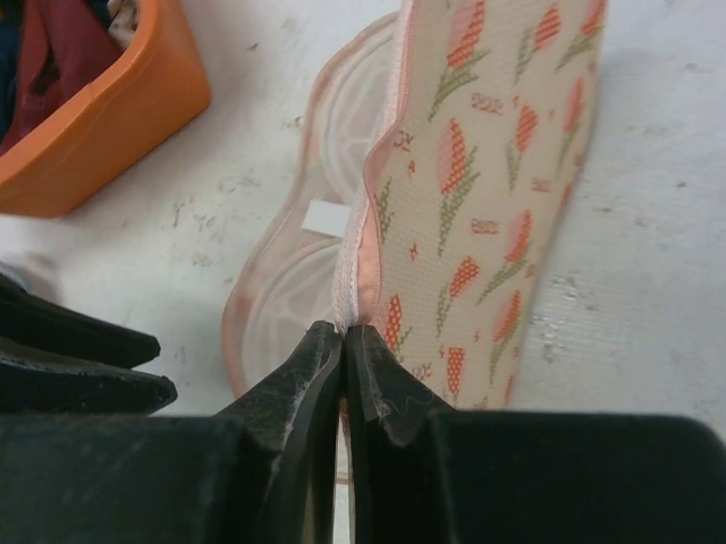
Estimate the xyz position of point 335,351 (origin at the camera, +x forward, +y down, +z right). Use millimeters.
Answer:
(117, 19, -7)

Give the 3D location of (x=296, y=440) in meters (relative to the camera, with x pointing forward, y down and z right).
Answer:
(0.067, 0.023, -0.009)

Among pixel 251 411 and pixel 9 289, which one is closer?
pixel 251 411

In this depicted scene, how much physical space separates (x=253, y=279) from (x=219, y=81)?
0.191m

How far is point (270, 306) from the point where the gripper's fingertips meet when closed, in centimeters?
22.8

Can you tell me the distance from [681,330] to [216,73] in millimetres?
408

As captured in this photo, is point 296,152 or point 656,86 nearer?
point 656,86

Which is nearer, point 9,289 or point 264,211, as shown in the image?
point 9,289

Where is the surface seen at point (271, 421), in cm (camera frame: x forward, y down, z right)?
(7.4, 2.3, -1.4)

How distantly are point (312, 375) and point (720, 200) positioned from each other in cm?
27.9

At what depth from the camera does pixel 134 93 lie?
0.354 metres

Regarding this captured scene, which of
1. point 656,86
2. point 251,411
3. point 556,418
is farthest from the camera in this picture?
point 656,86

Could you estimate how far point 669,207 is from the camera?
0.926 feet

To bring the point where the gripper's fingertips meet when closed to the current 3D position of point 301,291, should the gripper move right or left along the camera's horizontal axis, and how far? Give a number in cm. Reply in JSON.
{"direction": "left", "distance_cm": 3.9}

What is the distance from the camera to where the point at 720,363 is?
0.259 meters

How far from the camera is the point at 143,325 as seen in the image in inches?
16.34

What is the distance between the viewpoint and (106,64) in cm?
37.2

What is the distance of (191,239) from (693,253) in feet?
1.173

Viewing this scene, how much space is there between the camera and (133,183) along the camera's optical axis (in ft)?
1.484

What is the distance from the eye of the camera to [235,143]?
41.5 cm

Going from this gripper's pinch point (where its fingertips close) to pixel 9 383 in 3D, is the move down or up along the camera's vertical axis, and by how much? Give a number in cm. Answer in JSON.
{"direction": "down", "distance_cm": 3.1}

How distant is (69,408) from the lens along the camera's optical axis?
0.757 ft

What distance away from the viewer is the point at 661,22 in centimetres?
30.3

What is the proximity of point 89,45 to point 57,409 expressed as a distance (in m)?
0.288

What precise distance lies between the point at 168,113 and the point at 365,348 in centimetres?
36.2

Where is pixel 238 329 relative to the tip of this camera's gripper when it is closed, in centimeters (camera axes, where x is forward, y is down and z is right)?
(22.2, 2.5, -8.8)

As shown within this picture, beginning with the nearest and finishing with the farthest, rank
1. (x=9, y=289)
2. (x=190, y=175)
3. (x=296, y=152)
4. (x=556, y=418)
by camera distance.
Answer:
(x=556, y=418) → (x=9, y=289) → (x=296, y=152) → (x=190, y=175)
